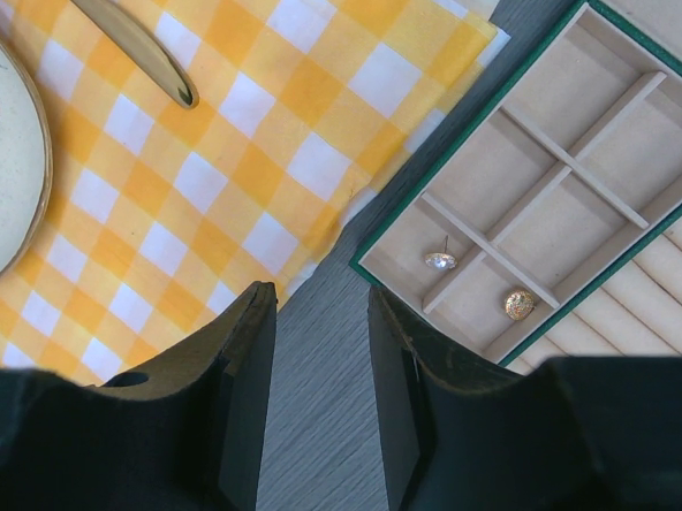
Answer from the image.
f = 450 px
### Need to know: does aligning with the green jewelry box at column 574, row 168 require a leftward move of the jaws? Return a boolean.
false

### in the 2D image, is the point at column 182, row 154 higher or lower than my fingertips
higher

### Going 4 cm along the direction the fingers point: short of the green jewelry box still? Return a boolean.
true

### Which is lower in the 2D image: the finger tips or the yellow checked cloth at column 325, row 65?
the finger tips

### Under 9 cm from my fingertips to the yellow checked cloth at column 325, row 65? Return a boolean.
false

